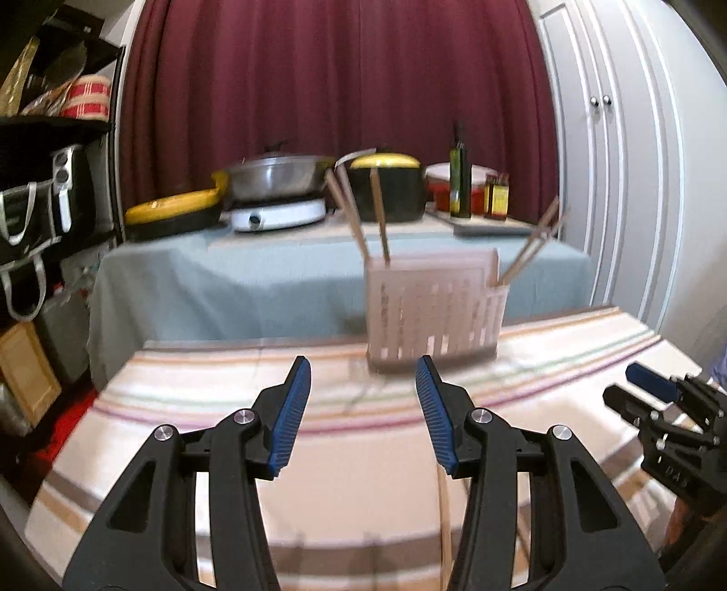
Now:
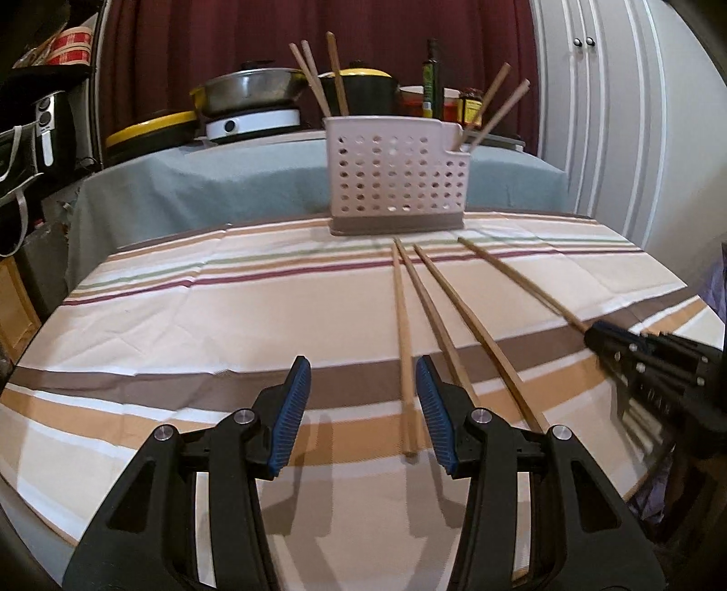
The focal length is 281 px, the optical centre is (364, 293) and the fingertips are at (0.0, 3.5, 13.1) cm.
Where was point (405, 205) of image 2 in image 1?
[443, 345]
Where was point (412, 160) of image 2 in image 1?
[453, 303]
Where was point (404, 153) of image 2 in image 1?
[445, 298]
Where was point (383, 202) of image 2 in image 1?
[422, 345]
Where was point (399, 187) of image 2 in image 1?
[438, 330]
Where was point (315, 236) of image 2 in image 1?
[353, 375]
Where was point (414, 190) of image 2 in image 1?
[453, 331]
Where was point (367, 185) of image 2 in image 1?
[407, 331]
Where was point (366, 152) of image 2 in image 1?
[408, 300]
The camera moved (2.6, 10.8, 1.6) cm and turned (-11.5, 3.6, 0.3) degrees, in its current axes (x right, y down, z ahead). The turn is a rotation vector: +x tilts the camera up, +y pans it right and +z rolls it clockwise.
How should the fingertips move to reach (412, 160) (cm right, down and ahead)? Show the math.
Same point in image 1: (453, 303)
Lens distortion: too large to triangulate
Depth by eye ≈ 30.7 cm
Right of the camera ≈ 5.8 cm
Down from the camera ≈ -16.1 cm
From the fingertips = (right, down, depth) − fingertips = (5.8, -16.1, 30.7) − (0.0, 3.5, 13.1) = (5.8, -19.6, 17.6) cm
Between the fingers? no
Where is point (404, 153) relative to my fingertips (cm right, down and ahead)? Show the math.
Same point in image 1: (445, 298)
Lens distortion: too large to triangulate
Depth by eye ≈ 30.1 cm
Right of the camera ≈ 4.8 cm
Down from the camera ≈ -16.6 cm
From the fingertips = (right, down, depth) − fingertips = (4.8, -16.6, 30.1) − (0.0, 3.5, 13.1) = (4.8, -20.1, 17.0) cm
Between the fingers? no
